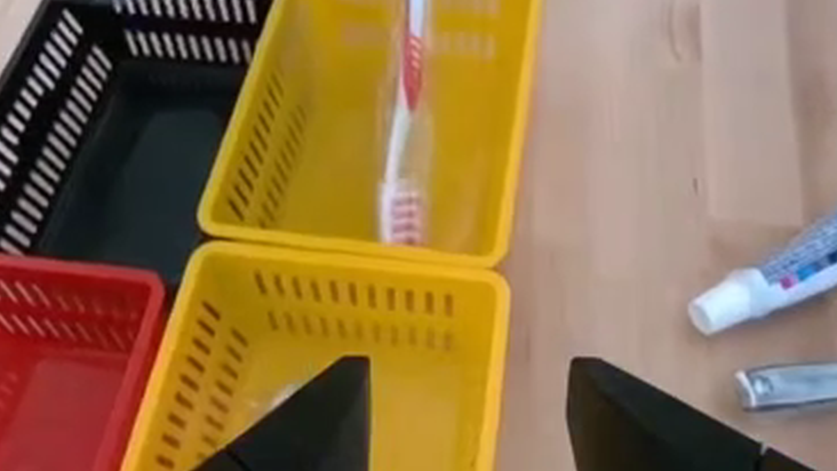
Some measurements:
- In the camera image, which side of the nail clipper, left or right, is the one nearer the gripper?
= left
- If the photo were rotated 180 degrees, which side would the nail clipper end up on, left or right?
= left
